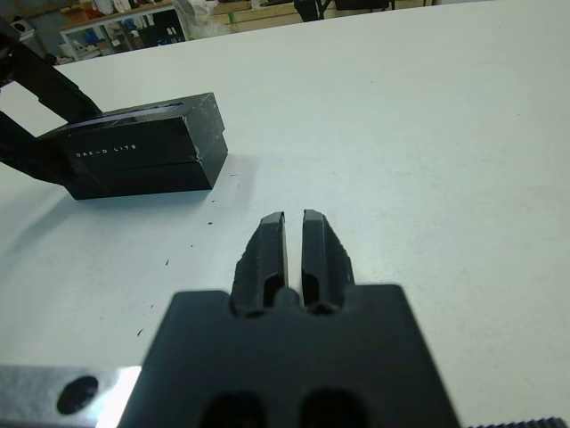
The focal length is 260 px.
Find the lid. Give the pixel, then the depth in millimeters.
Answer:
(134, 148), 191 millimeters

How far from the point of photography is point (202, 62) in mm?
470

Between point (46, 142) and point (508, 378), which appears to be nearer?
point (508, 378)

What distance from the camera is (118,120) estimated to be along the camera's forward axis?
0.633 feet

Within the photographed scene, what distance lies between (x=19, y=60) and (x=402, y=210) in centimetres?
30.6

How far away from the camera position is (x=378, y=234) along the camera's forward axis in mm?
151

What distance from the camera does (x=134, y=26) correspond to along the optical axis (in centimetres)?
297.8

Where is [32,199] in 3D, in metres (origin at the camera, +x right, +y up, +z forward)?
(-0.244, 0.028, 0.241)

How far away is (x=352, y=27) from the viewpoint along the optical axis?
49.2 centimetres

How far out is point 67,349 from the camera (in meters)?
0.14

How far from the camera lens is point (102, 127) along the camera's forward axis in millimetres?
185

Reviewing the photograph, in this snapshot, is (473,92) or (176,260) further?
(473,92)

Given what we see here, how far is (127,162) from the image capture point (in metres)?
0.20

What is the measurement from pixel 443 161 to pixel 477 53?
9.72 inches

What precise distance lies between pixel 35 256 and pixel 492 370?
0.918ft

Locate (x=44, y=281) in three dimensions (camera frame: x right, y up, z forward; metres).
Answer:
(-0.164, -0.034, 0.170)

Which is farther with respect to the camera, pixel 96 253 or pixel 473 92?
pixel 473 92

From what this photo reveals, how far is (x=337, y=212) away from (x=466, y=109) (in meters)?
0.17
